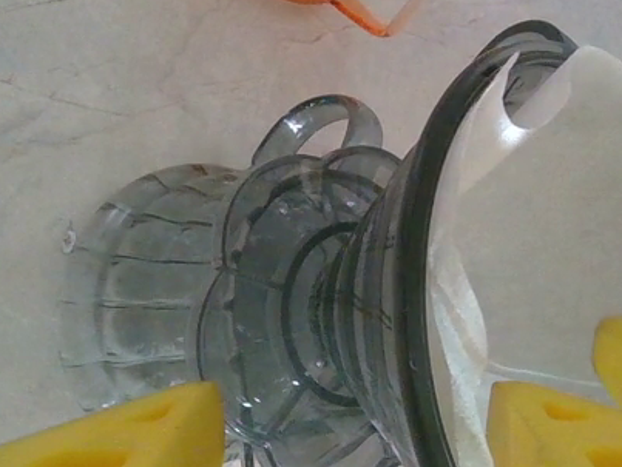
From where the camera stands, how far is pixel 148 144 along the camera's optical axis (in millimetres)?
245

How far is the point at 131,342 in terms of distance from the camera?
0.706 ft

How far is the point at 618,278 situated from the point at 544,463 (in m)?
0.08

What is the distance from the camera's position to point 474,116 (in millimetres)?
99

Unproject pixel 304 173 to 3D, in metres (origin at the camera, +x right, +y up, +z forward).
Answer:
(-0.001, 0.016, 0.164)

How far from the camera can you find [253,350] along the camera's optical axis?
0.505 feet

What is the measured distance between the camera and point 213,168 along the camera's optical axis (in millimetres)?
260

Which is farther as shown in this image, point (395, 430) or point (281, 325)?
point (281, 325)

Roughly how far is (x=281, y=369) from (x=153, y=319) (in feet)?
0.22

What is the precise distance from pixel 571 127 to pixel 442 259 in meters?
0.06

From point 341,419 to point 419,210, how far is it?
83 mm

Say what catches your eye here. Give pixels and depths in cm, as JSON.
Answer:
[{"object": "white paper filter", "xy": [591, 215], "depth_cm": 13.5}]

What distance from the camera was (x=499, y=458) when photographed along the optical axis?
0.09 meters

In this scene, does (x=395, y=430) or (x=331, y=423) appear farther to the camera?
(x=331, y=423)

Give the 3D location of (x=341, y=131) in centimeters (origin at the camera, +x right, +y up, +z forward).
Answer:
(1.6, 5.2, 30.6)

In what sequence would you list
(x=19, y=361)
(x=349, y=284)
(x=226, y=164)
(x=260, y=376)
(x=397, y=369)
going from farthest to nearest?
1. (x=226, y=164)
2. (x=19, y=361)
3. (x=260, y=376)
4. (x=349, y=284)
5. (x=397, y=369)

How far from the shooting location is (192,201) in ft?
0.76

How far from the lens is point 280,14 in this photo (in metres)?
0.29
